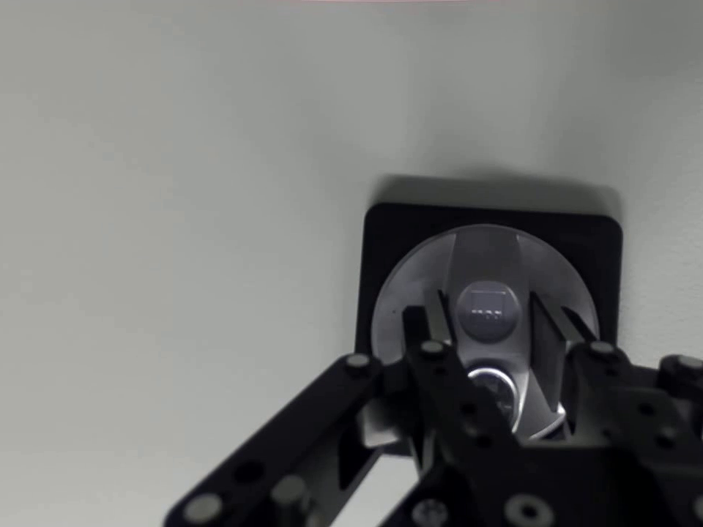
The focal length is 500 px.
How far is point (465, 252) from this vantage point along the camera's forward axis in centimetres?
17.1

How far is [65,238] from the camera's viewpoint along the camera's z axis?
209 millimetres

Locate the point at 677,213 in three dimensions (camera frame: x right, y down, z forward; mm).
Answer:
(117, -18, 173)

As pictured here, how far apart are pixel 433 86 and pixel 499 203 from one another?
0.050 metres

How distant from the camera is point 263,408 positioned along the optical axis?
0.672ft

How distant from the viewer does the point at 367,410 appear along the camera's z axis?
0.366 ft

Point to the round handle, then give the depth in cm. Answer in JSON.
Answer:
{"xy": [490, 311], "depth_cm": 16.1}

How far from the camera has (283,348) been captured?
0.201 meters

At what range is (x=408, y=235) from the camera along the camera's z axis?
18.1 cm

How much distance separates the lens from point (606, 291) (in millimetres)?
169

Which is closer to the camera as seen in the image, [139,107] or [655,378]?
[655,378]

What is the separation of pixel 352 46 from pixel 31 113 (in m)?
0.131

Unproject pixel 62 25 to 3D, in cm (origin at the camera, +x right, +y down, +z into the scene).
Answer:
(-11.4, -9.4, 20.7)

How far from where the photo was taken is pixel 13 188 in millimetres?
212

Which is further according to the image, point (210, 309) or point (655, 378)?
point (210, 309)

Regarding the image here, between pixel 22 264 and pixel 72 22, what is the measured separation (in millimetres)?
99

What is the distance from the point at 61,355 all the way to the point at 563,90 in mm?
222
